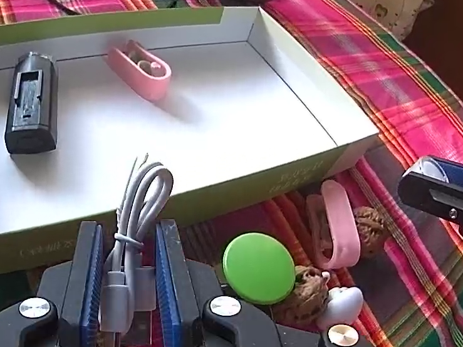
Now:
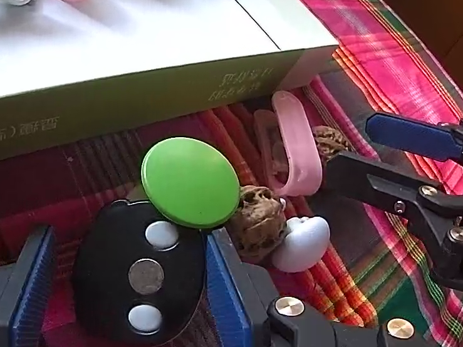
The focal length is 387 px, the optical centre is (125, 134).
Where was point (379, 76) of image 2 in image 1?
[418, 144]
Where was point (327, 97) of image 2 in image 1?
[370, 174]
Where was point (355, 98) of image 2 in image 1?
[395, 170]
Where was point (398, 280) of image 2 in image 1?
[425, 332]
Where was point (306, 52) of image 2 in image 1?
[350, 145]
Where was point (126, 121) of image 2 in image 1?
[204, 215]
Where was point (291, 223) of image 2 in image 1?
[332, 292]
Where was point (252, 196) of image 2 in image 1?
[301, 277]
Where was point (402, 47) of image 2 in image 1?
[441, 110]
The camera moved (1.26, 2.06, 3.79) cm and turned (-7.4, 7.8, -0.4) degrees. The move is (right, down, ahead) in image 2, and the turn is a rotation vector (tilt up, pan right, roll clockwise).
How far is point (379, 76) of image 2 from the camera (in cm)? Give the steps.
Same point in image 1: (418, 144)
Lens distortion: too large to triangulate
Depth ≈ 25.6 cm
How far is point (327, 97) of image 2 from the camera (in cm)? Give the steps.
Same point in image 1: (370, 174)
Lens distortion: too large to triangulate
Depth ≈ 21.8 cm
